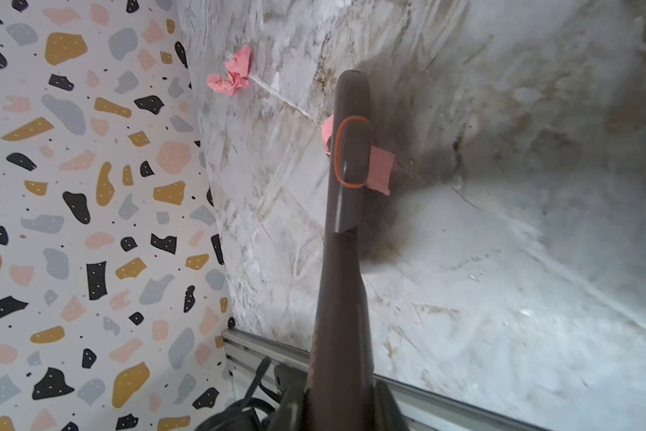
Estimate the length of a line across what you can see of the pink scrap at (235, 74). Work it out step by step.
Actual size ≈ 3.8 cm
Edges: (225, 62), (246, 87)
Size in pixels = √((246 - 225)² + (87 - 62)²) = 33 px
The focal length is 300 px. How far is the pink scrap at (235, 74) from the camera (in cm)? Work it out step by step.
Distance = focal length · actual size / size in pixels = 300 · 3.8 / 33 = 34.5 cm
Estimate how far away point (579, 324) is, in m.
0.15
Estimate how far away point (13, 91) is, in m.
0.44
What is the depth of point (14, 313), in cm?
41.3
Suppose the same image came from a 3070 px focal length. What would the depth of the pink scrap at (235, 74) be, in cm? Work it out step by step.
Distance = focal length · actual size / size in pixels = 3070 · 3.8 / 33 = 353.5 cm
